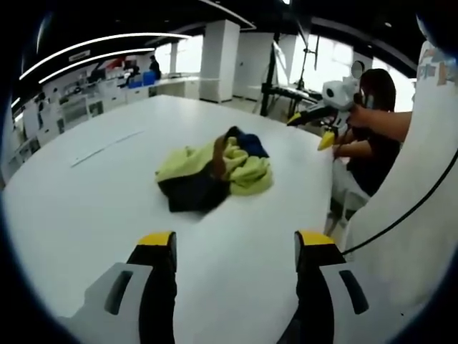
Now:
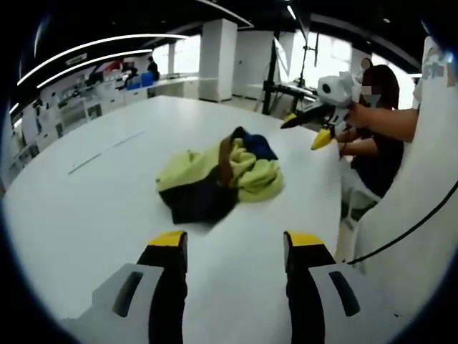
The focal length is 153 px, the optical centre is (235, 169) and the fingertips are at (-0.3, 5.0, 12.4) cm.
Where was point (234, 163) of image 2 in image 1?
[227, 159]
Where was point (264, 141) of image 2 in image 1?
[257, 140]
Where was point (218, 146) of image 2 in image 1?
[213, 143]
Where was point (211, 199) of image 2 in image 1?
[205, 190]
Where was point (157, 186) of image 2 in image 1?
[156, 177]
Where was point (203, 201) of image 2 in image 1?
[197, 192]
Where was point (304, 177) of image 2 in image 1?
[294, 174]
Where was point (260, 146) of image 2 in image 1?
[253, 144]
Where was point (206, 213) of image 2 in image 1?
[200, 203]
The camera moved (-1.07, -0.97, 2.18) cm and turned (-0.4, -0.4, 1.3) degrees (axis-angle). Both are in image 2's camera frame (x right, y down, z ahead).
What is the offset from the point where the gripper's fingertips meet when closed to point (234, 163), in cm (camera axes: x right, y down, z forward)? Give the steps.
In image 1: (227, 159)
Lens distortion: small
With the camera's turn undone = (227, 159) rotated by (0.4, 0.4, -1.3) degrees = (228, 158)
Parallax in x = 228 − 234 = -6 px, too small to triangulate
Depth by eye ≈ 23.9 cm
Right of the camera ≈ -0.1 cm
Down from the camera ≈ -1.1 cm
Offset = (right, down, depth) − fingertips = (-0.1, -1.1, 23.9) − (-0.3, 5.0, 12.4) = (0.2, -6.1, 11.5) cm
Between the fingers? no
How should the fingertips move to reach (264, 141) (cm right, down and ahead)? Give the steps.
In image 1: (257, 140)
Lens distortion: small
With the camera's turn undone = (257, 140) rotated by (0.4, 0.4, -1.3) degrees = (257, 138)
Parallax in x = 257 − 264 = -7 px, too small to triangulate
Depth by eye ≈ 30.6 cm
Right of the camera ≈ 6.0 cm
Down from the camera ≈ -5.8 cm
Offset = (right, down, depth) − fingertips = (6.0, -5.8, 30.6) − (-0.3, 5.0, 12.4) = (6.3, -10.8, 18.2) cm
Between the fingers? no
